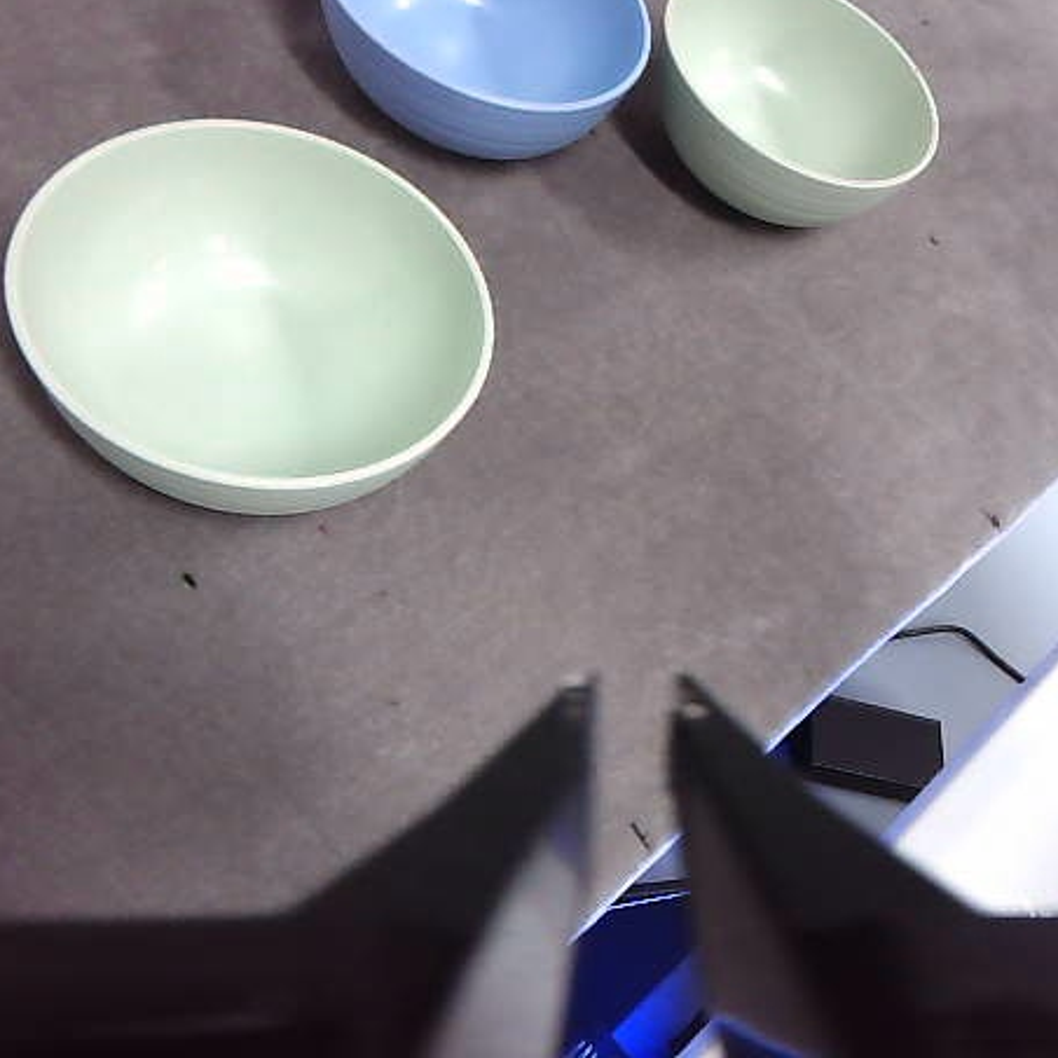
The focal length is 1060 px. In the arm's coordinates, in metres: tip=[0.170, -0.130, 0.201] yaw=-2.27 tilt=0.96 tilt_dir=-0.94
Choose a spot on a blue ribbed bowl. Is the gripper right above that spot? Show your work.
Blue ribbed bowl: at (478, 31)
Spot straight below the gripper: (399, 963)
Error right in the picture: about -0.011 m (measured in the arm's xy plane; from this camera angle, the point appears right of the landing spot)
Error up in the picture: about 0.394 m
Picture right, in the arm's axes = (cos(yaw), sin(yaw)) = (cos(-2.27), sin(-2.27)) = (-0.644, -0.765)
Picture up, in the arm's axes = (-sin(yaw), cos(yaw)) = (0.765, -0.644)
Move = error right * picture right + error up * picture up = -0.011 * (-0.644, -0.765) + 0.394 * (0.765, -0.644) = (0.308, -0.245) m
Goal = tip + move = (0.170, -0.130) + (0.308, -0.245) = (0.478, -0.375) m
Length of the move = sqrt(0.308^2 + (-0.245)^2) = 0.394 m
Lined up (within 0.02 m)? 0.394 >= 0.02, so no
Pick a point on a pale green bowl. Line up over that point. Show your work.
Pale green bowl: at (239, 307)
Spot straight below the gripper: (399, 963)
Error right in the picture: about -0.080 m
Error up in the picture: about 0.204 m
Picture right, in the arm's axes = (cos(yaw), sin(yaw)) = (cos(-2.27), sin(-2.27)) = (-0.644, -0.765)
Picture up, in the arm's axes = (-sin(yaw), cos(yaw)) = (0.765, -0.644)
Move = error right * picture right + error up * picture up = -0.080 * (-0.644, -0.765) + 0.204 * (0.765, -0.644) = (0.208, -0.070) m
Goal = tip + move = (0.170, -0.130) + (0.208, -0.070) = (0.378, -0.200) m
Length of the move = sqrt(0.208^2 + (-0.070)^2) = 0.219 m
Lined up to begin with (within 0.02 m)? 0.219 >= 0.02, so no
